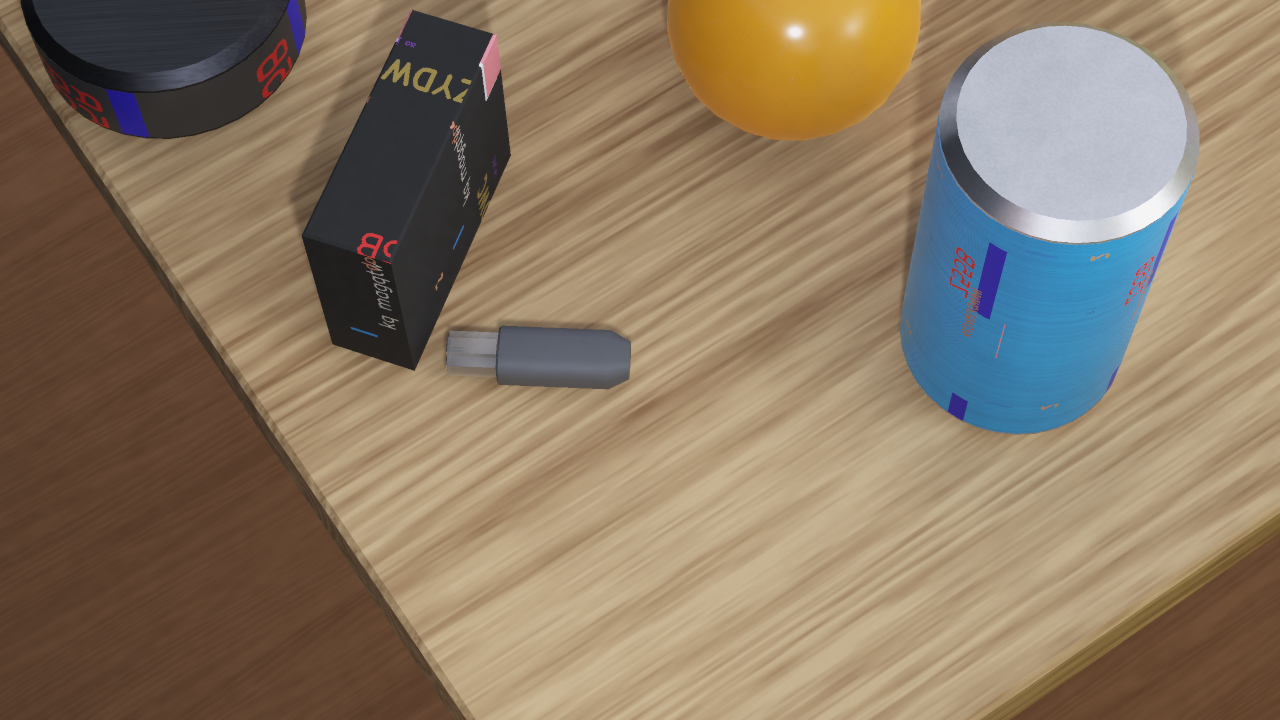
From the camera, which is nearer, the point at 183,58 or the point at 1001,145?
the point at 1001,145

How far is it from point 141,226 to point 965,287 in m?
0.261

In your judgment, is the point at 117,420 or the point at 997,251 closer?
the point at 997,251

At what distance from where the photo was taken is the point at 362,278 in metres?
0.656

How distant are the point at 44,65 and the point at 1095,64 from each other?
1.088 ft

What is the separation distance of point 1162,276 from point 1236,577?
0.906m

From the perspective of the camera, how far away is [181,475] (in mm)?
1612

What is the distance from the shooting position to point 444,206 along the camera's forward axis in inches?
26.63

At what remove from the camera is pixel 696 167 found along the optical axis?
73.2cm

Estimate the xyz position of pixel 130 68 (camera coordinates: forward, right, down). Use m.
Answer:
(0.709, -0.153, -0.088)

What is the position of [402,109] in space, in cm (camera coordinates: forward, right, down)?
(66.2, -6.7, -7.1)

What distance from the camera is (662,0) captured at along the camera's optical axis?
0.760 metres

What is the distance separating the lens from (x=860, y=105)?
69.9cm

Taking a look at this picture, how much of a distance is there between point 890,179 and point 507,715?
20.7cm

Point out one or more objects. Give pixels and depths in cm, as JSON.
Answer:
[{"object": "can", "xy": [1043, 223], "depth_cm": 58.3}, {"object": "box", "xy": [410, 190], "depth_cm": 65.1}]

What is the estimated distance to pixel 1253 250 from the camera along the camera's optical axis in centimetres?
71.6

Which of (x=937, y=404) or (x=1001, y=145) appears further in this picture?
(x=937, y=404)

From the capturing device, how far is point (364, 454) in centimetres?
68.9
